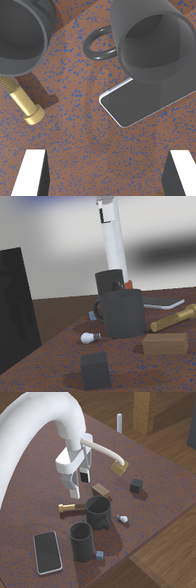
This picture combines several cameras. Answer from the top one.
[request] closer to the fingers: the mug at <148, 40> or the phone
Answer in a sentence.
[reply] I'd say the mug.
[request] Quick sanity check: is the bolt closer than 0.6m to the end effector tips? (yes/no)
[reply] yes
